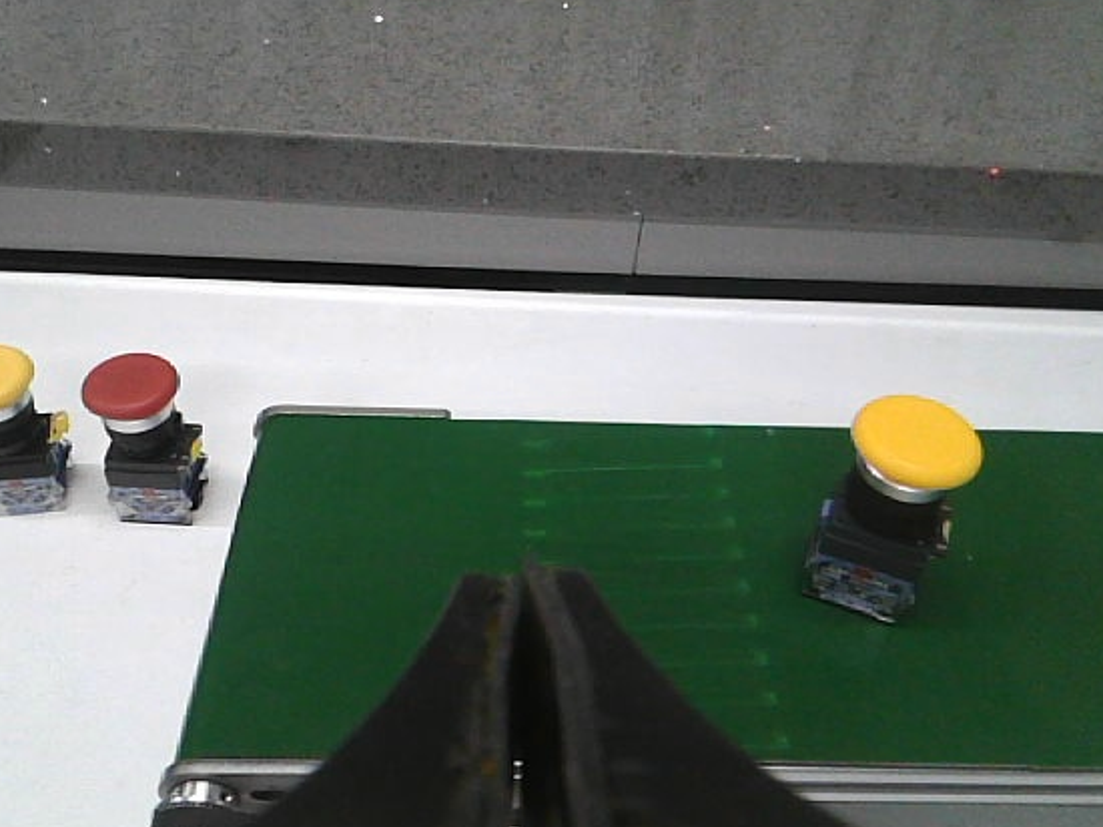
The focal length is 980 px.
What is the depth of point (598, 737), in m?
0.079
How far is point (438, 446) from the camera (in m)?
0.396
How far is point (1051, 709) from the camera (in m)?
0.320
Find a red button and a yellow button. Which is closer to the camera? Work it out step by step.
Red button: at (133, 386), depth ~ 40.7 cm
Yellow button: at (911, 436), depth ~ 31.6 cm
Compare the depths: 31.6 < 40.7
Answer: yellow button
